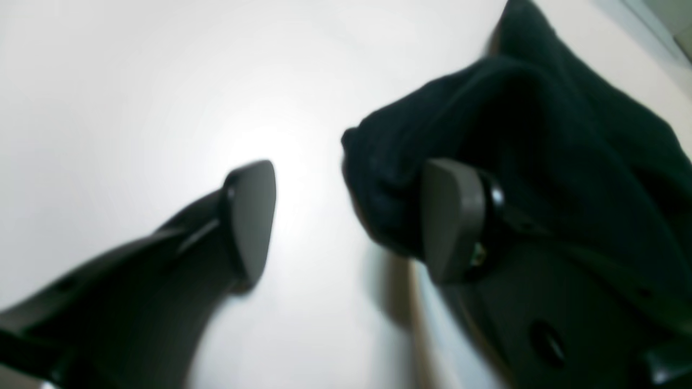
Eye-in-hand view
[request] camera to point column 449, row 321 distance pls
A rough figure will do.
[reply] Approx. 5 inches
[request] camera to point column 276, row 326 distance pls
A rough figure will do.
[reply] Approx. 4 inches
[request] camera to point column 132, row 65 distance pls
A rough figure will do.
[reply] Approx. 5 inches
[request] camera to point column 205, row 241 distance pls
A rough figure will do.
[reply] Approx. 3 inches
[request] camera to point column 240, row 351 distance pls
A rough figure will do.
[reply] Approx. 4 inches
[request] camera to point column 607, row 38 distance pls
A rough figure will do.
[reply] Approx. 11 inches
